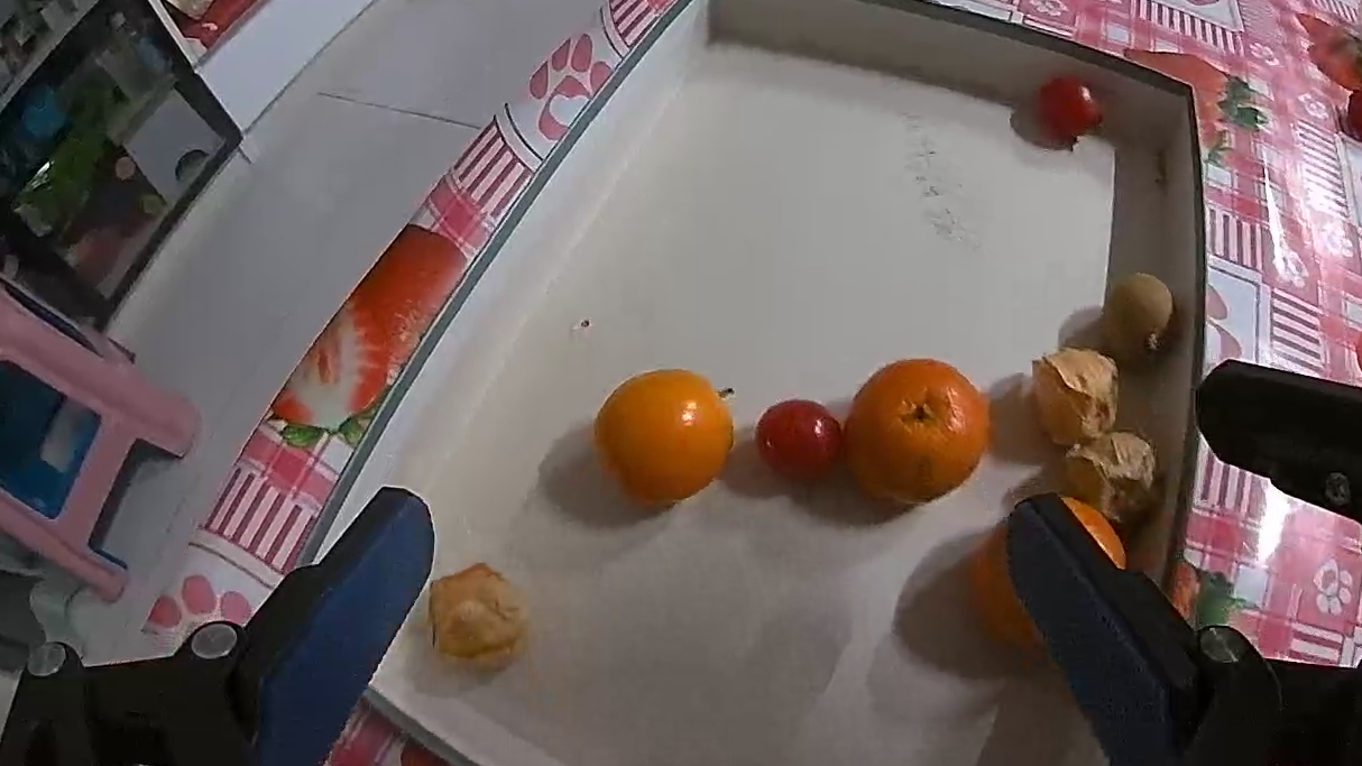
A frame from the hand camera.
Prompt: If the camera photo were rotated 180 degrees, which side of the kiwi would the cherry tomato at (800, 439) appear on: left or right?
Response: right

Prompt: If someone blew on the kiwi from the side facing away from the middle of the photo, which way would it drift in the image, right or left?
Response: left

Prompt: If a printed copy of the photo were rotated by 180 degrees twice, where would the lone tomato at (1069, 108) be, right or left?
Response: right

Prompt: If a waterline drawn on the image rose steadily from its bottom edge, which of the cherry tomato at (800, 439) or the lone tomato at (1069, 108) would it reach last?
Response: the lone tomato

